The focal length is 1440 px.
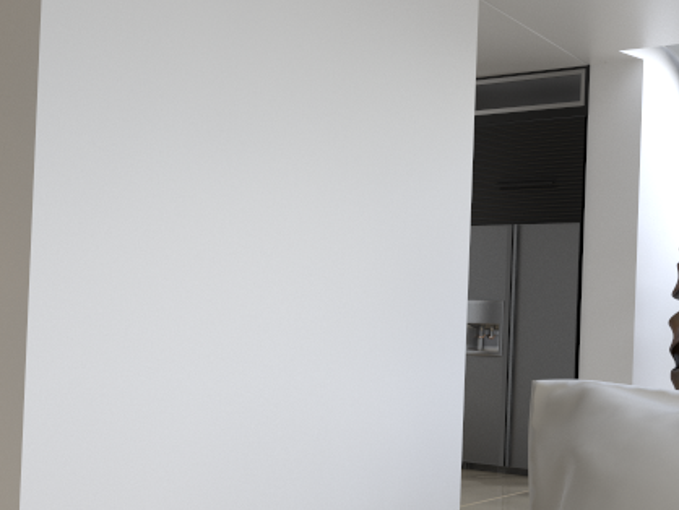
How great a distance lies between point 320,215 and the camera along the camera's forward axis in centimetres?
652

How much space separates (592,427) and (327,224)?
5.30 meters

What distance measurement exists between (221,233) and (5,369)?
1.30m

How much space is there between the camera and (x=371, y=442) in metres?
7.00

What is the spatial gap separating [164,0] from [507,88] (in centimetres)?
608

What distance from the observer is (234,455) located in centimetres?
586

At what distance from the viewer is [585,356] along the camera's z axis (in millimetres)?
9956

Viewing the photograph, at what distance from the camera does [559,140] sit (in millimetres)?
10218

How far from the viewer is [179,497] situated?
550cm

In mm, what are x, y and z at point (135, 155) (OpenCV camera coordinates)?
(-739, -361, 5229)

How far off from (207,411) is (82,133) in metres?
1.31

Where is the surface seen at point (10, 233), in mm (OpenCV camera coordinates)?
(-1085, -71, 4748)

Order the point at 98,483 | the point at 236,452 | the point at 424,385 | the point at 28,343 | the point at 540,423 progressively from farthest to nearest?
the point at 424,385, the point at 236,452, the point at 98,483, the point at 28,343, the point at 540,423

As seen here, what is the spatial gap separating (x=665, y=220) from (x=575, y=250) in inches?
25.8

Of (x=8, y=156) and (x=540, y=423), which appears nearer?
(x=540, y=423)

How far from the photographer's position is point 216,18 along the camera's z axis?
18.8 ft

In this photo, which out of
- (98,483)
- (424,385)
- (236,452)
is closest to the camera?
(98,483)

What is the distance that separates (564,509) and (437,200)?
21.3 ft

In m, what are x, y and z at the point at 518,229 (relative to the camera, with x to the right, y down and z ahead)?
(1.29, -0.18, 10.38)

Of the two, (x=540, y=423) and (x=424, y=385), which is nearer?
(x=540, y=423)

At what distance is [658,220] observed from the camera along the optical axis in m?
9.98

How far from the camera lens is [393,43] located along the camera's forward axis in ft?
23.6
